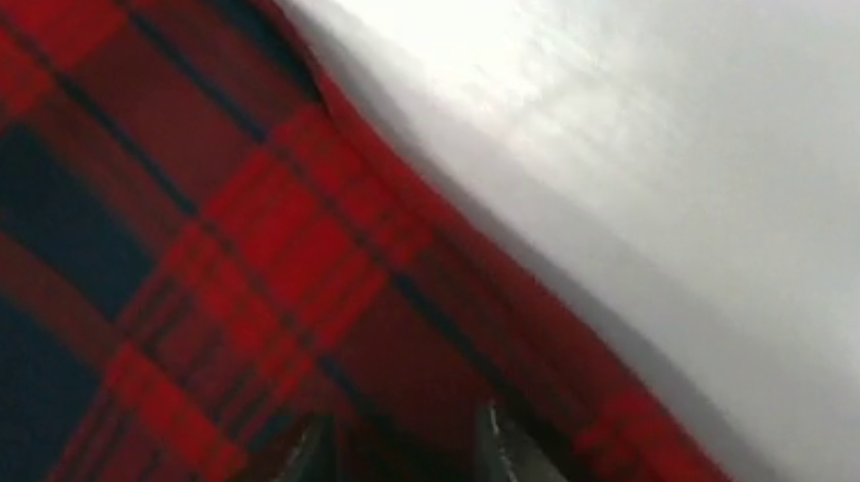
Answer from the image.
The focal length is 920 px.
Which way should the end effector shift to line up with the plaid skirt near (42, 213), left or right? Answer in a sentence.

To center on the plaid skirt near (42, 213), the arm must translate left.

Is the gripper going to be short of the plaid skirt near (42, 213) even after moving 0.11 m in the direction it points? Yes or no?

No

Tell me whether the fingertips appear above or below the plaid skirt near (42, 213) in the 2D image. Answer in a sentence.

In the 2D image, the fingertips are below the plaid skirt near (42, 213).

